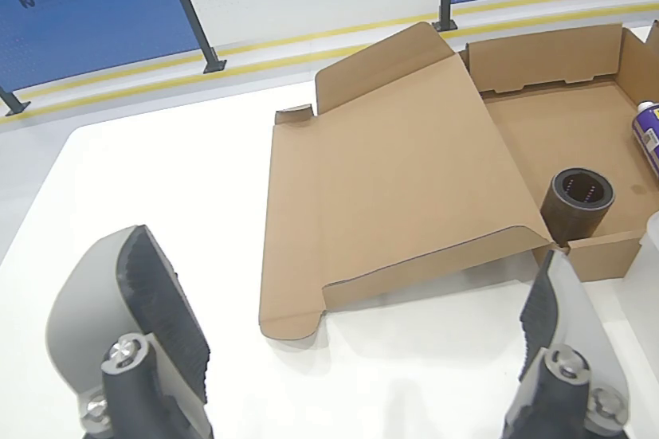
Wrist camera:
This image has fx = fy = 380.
<question>In the real world, how wide is the brown cardboard box at (398, 187) in cm? Number only.</question>
<answer>26.6</answer>
<question>Distance of the brown cardboard box at (398, 187) from the lens in cm? Number only.</question>
<answer>39.8</answer>
<question>I'd like the distance from the camera to the black cylinder at (578, 198). (in cm) Number only.</question>
<answer>34.0</answer>
